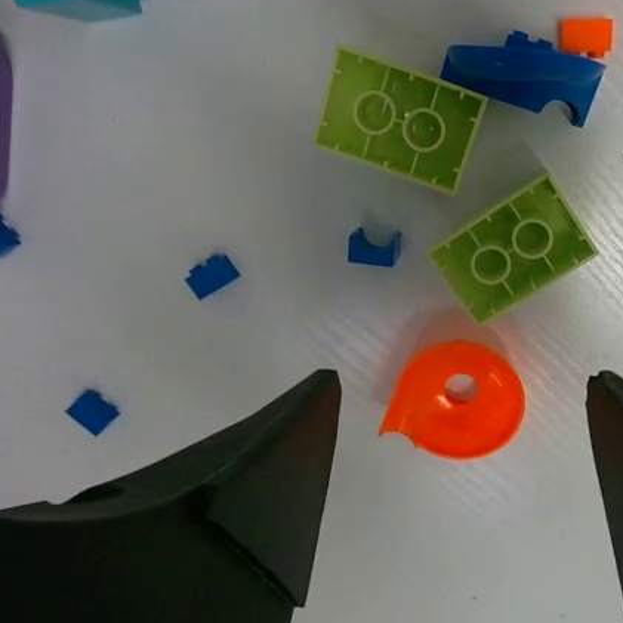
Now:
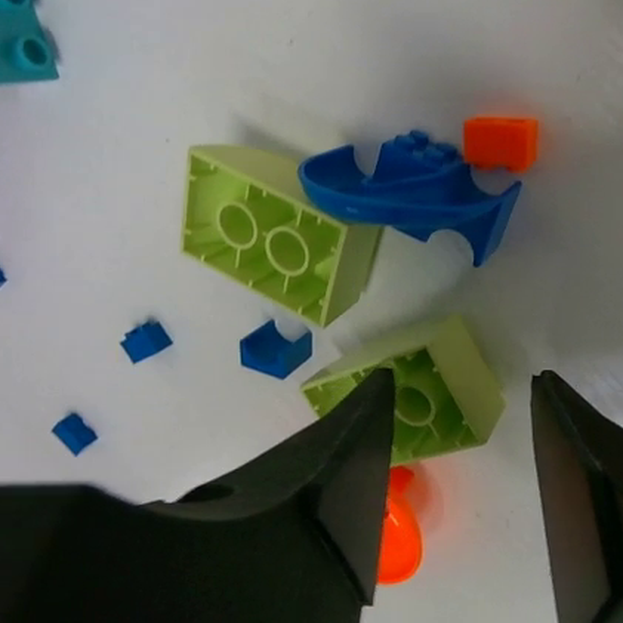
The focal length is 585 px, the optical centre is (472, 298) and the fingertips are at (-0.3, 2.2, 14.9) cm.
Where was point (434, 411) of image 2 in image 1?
[552, 239]
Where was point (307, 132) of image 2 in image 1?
[412, 44]
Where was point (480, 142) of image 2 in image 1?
[572, 34]
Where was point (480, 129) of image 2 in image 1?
[572, 23]
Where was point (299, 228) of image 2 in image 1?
[436, 108]
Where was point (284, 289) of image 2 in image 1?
[412, 168]
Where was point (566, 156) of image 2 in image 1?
out of view
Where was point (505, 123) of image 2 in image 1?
[591, 18]
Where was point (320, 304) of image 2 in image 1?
[455, 171]
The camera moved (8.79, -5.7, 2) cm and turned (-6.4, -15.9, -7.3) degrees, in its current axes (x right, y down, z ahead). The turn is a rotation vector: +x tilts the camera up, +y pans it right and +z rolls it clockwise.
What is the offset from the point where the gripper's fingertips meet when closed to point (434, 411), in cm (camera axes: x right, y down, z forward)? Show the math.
In image 1: (552, 239)
Lens distortion: small
Without the rotation = (552, 239) rotated by (6.4, 15.9, 7.3) degrees = (744, 187)
Shift in x = 744 − 434 = 310 px
Pixels from centre = 744 − 472 = 272 px
Depth = (focal length × move right − pixels from centre × move ahead) / shift = (585 × 8.79 − 272 × 2) / 310 = (5142.15 − 544) / 310 = 4598.15 / 310 = 14.8 cm
Right of the camera = (x − centre x) × depth / focal length = (434 − 472) × 14.8 / 585 = -1.0 cm
Down from the camera = (y − centre y) × depth / focal length = (411 − 298) × 14.8 / 585 = 2.9 cm
From the fingertips = (right, down, depth) − fingertips = (-1.0, 2.9, 14.8) − (-0.3, 2.2, 14.9) = (-0.7, 0.7, -0.1) cm
Between the fingers? yes
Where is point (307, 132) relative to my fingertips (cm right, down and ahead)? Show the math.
In image 1: (412, 44)
Lens distortion: small
Without the rotation = (412, 44) rotated by (6.4, 15.9, 7.3) degrees = (617, -39)
Shift in x = 617 − 307 = 310 px
Pixels from centre = 617 − 472 = 145 px
Depth = (focal length × move right − pixels from centre × move ahead) / shift = (585 × 8.79 − 145 × 2) / 310 = (5142.15 − 290) / 310 = 4852.15 / 310 = 15.7 cm
Right of the camera = (x − centre x) × depth / focal length = (307 − 472) × 15.7 / 585 = -4.4 cm
Down from the camera = (y − centre y) × depth / focal length = (132 − 298) × 15.7 / 585 = -4.5 cm
From the fingertips = (right, down, depth) − fingertips = (-4.4, -4.5, 15.7) − (-0.3, 2.2, 14.9) = (-4.1, -6.7, 0.8) cm
Between the fingers? no
